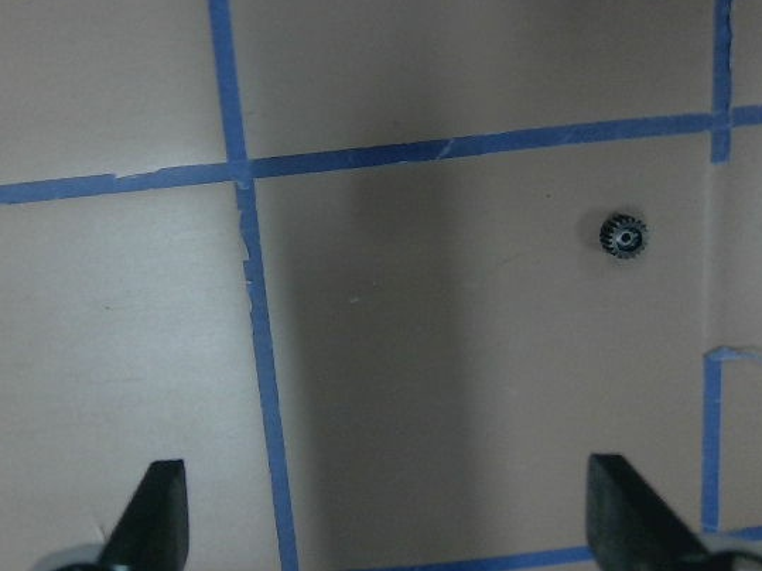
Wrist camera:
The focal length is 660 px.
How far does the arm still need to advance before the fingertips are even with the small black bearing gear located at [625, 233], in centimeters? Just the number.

18.1

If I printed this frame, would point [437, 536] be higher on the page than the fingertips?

no

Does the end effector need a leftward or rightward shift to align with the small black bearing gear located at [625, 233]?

right

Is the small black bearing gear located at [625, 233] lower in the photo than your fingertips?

no

